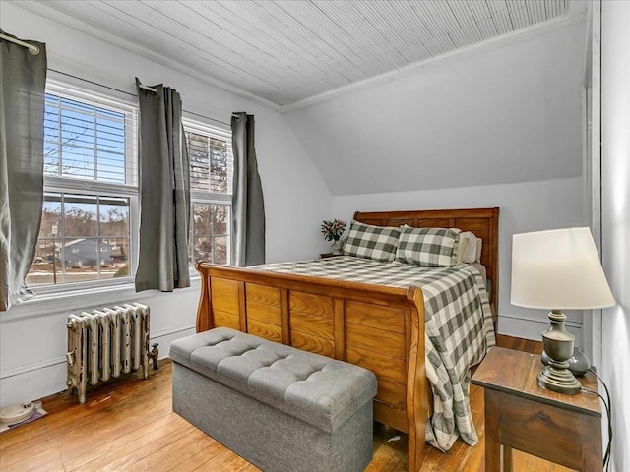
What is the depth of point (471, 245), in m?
3.127
